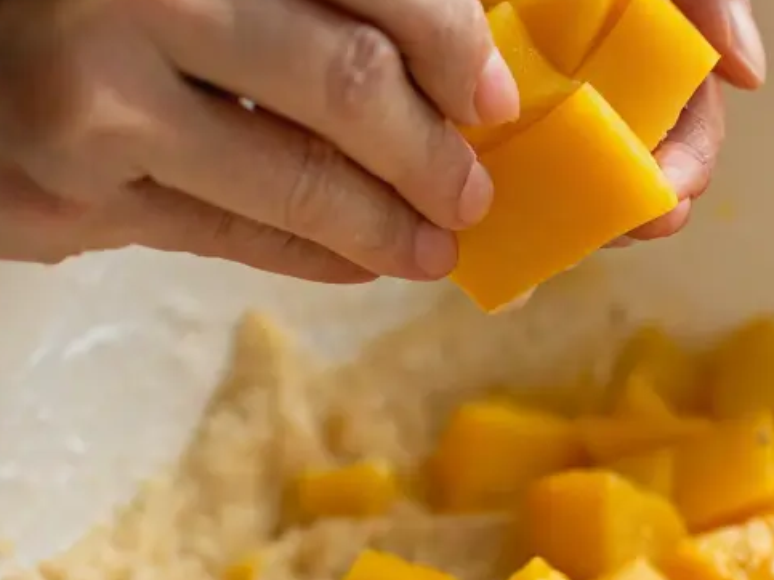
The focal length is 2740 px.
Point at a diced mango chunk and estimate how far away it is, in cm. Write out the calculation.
Pixel: (558, 197)
Edge pixels: (462, 287), (630, 128)
Apparent span = sqrt((630 - 462)^2 + (287 - 128)^2) = 231 px
Actual span ≈ 4.6 cm
Depth = focal length * actual span / apparent span = 2740 * 4.6 / 231 = 54.6 cm
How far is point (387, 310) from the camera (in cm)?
68.6
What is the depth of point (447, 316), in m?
0.691
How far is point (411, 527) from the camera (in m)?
0.657
